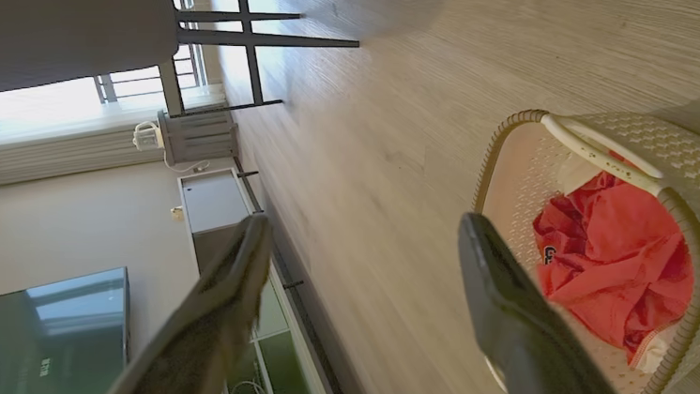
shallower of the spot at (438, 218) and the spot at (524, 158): the spot at (524, 158)
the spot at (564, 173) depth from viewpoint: 474 millimetres
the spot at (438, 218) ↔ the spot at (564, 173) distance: 480 millimetres
